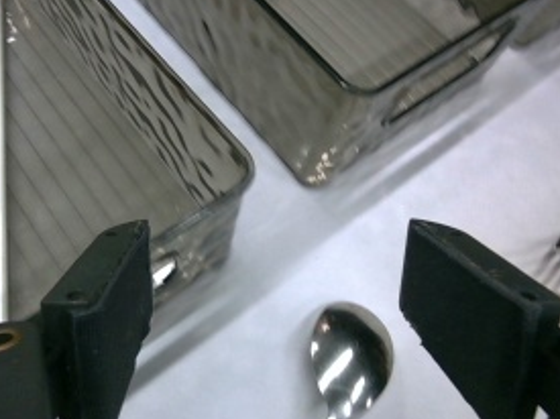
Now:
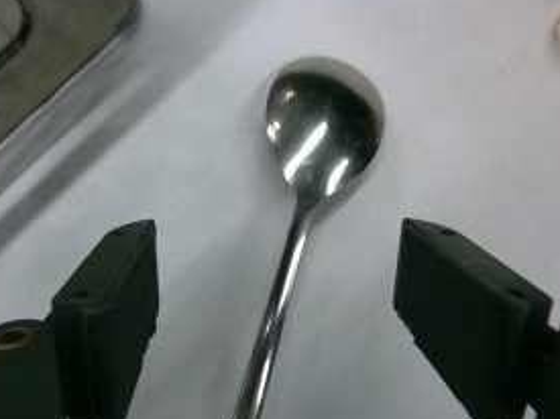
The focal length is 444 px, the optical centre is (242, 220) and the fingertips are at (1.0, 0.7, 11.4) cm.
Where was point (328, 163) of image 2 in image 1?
[352, 380]
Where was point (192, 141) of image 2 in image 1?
[253, 352]
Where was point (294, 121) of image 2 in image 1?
[328, 345]
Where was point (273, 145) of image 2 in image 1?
[313, 362]
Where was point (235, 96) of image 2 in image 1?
[287, 323]
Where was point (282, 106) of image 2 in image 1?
[321, 334]
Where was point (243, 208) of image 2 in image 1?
[285, 410]
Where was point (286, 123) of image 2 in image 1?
[322, 346]
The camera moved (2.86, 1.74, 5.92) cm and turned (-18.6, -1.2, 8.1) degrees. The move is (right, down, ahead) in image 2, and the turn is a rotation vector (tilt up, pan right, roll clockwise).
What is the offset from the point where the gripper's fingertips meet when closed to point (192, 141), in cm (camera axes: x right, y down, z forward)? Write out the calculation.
Match in image 1: (253, 352)
Lens distortion: small
With the camera's turn undone = (253, 352) rotated by (18.6, 1.2, -8.1) degrees = (270, 201)
Disparity in x = 270 - 192 = 78 px
Pixels from centre = 270 - 242 = 28 px
Depth = (focal length · move right - pixels from centre · move ahead) / disparity = (444 · 2.86 - 28 · 5.92) / 78 = (1269.84 - 165.76) / 78 = 1104.08 / 78 = 14.2 cm
Right of the camera = (x - centre x) · depth / focal length = (192 - 242) · 14.2 / 444 = -1.6 cm
Down from the camera = (y - centre y) · depth / focal length = (141 - 220) · 14.2 / 444 = -2.5 cm
Offset = (right, down, depth) - fingertips = (-1.6, -2.5, 14.2) - (1.0, 0.7, 11.4) = (-2.6, -3.2, 2.8) cm
Between the fingers? no
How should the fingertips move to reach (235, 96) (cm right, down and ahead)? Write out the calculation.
Match in image 1: (287, 323)
Lens distortion: small
With the camera's turn undone = (287, 323) rotated by (18.6, 1.2, -8.1) degrees = (299, 170)
Disparity in y = 170 - 96 = 74 px
Pixels from centre = 170 - 220 = -50 px
Depth = (focal length · move down - pixels from centre · move ahead) / disparity = (444 · 1.74 - (-50) · 5.92) / 74 = (772.56 - (-296)) / 74 = 1068.56 / 74 = 14.4 cm
Right of the camera = (x - centre x) · depth / focal length = (235 - 242) · 14.4 / 444 = -0.2 cm
Down from the camera = (y - centre y) · depth / focal length = (96 - 220) · 14.4 / 444 = -4.0 cm
Offset = (right, down, depth) - fingertips = (-0.2, -4.0, 14.4) - (1.0, 0.7, 11.4) = (-1.2, -4.7, 3.0) cm
Between the fingers? no
